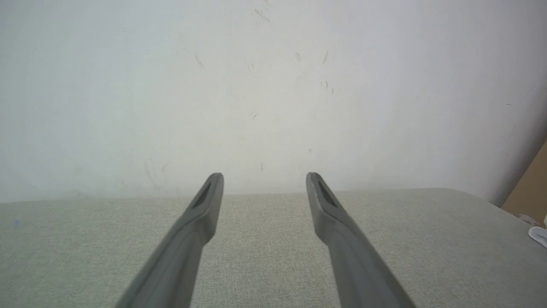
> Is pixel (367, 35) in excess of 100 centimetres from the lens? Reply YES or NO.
NO.
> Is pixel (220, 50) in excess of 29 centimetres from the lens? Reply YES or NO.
YES.
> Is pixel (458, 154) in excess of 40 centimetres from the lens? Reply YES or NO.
YES.
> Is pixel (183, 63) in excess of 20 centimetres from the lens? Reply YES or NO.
YES.
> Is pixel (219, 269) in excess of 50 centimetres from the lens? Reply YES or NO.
NO.
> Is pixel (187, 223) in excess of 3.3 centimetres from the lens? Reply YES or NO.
YES.
